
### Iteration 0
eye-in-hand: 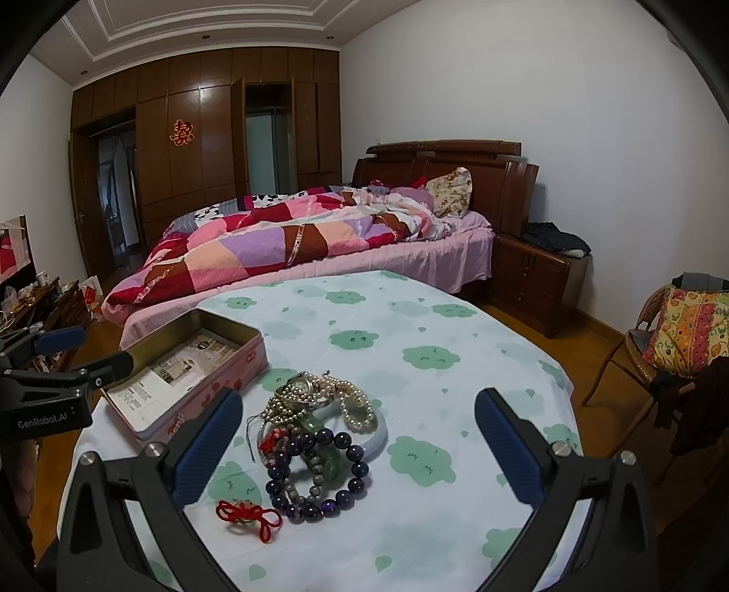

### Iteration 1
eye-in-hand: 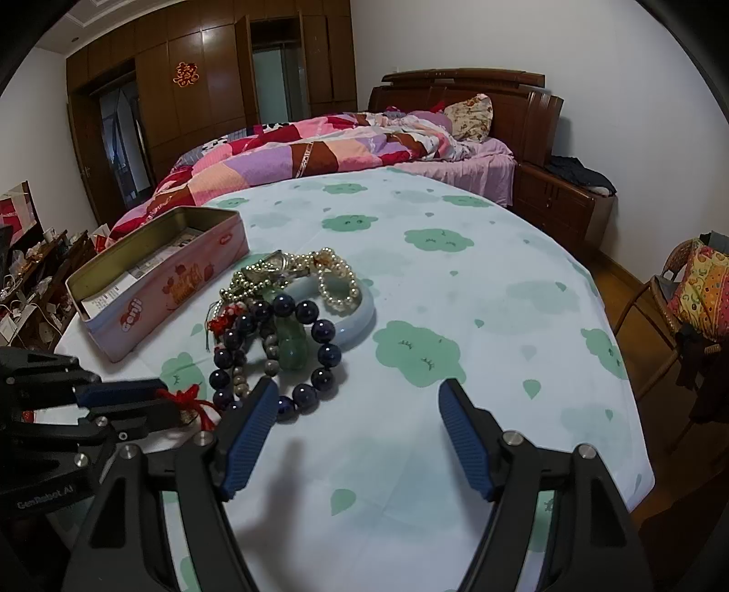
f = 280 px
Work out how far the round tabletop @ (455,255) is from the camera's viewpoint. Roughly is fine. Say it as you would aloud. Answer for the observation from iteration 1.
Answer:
Twenty-five centimetres.
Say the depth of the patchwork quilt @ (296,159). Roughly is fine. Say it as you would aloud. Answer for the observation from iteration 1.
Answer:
Ninety-two centimetres.
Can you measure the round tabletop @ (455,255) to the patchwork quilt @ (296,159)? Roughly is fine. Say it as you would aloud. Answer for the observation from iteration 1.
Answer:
Ninety centimetres.
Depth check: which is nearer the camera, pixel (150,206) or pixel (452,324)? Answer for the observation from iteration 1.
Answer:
Pixel (452,324).
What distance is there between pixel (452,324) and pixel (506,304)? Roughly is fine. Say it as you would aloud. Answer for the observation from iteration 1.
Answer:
Five centimetres.
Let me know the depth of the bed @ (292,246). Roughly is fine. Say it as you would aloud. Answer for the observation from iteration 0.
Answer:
One hundred six centimetres.
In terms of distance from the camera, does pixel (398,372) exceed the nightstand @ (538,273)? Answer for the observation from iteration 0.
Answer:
No.
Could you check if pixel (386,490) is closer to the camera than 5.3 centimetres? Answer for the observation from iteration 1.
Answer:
No.
